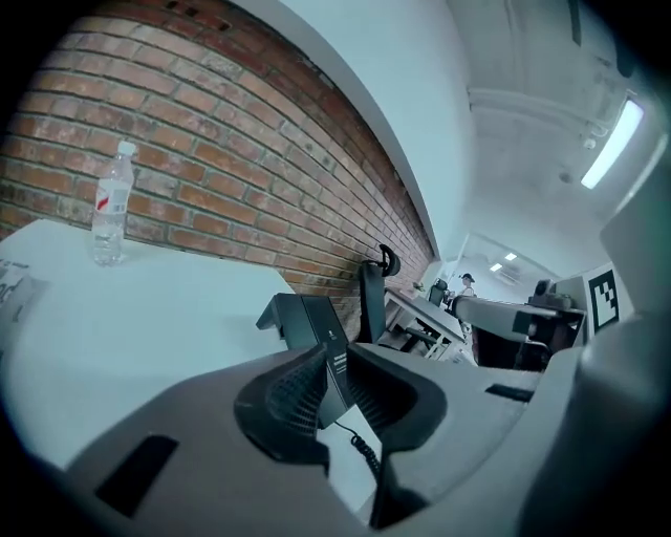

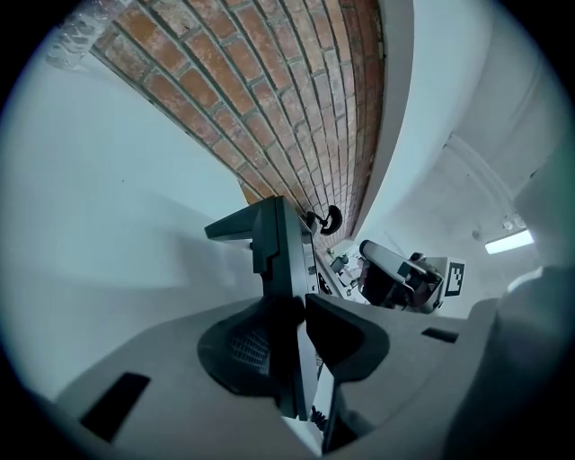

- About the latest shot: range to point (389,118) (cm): 41.5
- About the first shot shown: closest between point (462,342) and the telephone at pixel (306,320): telephone at pixel (306,320)
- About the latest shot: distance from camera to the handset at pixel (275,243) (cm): 11.0
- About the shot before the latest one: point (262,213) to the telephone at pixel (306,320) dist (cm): 39.4
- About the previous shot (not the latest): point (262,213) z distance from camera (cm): 46.7
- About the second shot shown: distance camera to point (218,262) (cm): 15.1
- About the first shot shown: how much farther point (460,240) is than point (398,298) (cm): 81.6
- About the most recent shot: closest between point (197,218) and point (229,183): point (197,218)
